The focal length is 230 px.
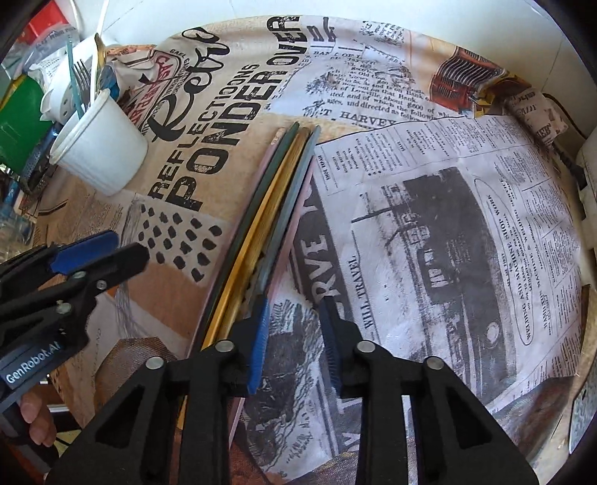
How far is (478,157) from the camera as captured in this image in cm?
13.6

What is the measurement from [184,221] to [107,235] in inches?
2.38

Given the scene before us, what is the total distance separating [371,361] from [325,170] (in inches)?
4.91

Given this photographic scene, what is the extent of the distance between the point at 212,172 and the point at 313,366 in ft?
0.510

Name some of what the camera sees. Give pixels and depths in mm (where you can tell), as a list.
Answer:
- green box (18, 123)
- fork (83, 76)
- cloth (428, 231): 125 mm

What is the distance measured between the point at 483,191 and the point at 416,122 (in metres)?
0.080

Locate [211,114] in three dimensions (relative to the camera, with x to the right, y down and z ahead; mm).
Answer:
(-82, -135, 199)

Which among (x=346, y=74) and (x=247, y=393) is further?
(x=346, y=74)

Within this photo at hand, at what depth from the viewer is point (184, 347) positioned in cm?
13.0

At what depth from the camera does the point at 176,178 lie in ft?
0.578

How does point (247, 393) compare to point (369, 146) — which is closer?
point (247, 393)

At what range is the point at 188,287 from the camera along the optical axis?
0.467 ft

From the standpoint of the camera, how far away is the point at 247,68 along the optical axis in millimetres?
221

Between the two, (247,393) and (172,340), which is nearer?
(247,393)

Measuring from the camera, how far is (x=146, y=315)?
0.463ft

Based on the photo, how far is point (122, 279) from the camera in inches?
3.82

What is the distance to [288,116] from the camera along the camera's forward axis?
177 millimetres

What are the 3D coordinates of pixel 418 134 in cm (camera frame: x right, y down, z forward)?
(10.2, -9.1, 15.0)
